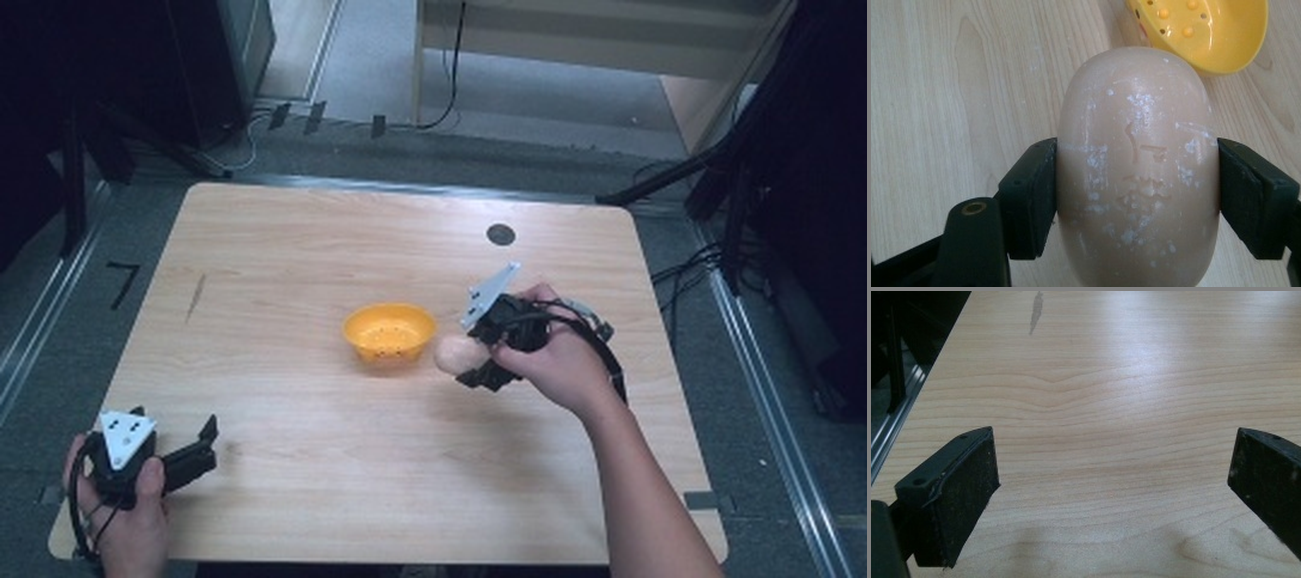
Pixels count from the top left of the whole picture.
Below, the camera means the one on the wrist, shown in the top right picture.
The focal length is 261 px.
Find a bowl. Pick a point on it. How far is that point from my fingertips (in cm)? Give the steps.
Where the fingertips would meet: at (1136, 158), depth ≈ 11.2 cm
Bowl: at (1209, 32), depth ≈ 17.2 cm
Forward = object depth − fingertip depth = 17.2 − 11.2 = 6.0 cm
Right of the fingertips ≈ 5.4 cm
Down from the fingertips ≈ -8.0 cm
Total distance = √(forward² + right² + down²) = √(6.0² + 5.4² + (-8.0)²) = 11.4 cm
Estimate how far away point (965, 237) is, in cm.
5.5
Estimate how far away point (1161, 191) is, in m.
0.076
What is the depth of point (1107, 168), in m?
0.077
